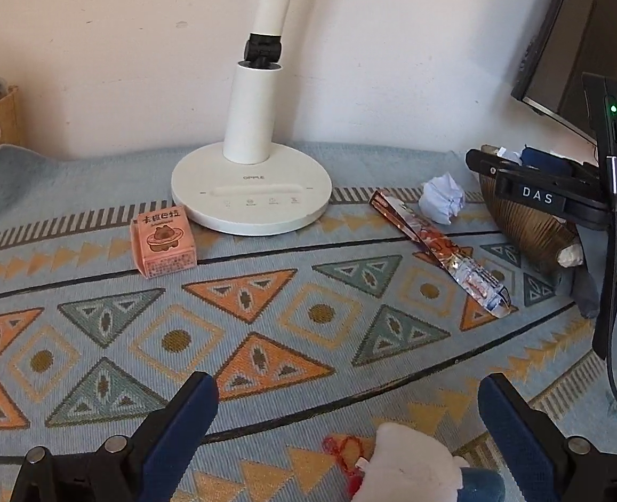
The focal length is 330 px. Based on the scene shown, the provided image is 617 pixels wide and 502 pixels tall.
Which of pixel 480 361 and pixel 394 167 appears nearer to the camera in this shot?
pixel 480 361

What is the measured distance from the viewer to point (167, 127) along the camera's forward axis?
0.340 meters

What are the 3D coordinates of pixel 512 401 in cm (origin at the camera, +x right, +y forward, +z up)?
(5.9, 7.4, -4.3)

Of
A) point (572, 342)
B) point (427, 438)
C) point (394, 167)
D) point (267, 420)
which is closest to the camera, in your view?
point (427, 438)

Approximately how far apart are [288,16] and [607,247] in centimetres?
36.6

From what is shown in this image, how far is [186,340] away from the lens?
190 millimetres

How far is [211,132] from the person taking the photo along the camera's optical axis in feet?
1.202

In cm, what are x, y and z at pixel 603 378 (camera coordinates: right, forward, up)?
(29.8, 21.3, -12.4)

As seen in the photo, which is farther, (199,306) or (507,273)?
(507,273)

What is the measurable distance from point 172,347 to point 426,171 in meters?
0.394

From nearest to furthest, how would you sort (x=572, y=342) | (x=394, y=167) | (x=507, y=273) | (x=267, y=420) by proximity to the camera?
(x=267, y=420)
(x=572, y=342)
(x=507, y=273)
(x=394, y=167)

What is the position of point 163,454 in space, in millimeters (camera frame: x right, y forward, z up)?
(-39, 67, -51)

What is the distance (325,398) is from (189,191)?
203 mm

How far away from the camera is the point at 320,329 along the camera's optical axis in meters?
0.215

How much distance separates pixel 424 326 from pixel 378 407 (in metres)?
0.080

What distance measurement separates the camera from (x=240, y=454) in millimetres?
145

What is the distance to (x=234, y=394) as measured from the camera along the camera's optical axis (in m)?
0.170

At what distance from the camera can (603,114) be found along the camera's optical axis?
0.128 meters

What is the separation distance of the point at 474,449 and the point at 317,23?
0.423 meters

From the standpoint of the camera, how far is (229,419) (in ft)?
0.520

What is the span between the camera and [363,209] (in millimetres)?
330

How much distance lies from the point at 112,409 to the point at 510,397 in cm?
19.1
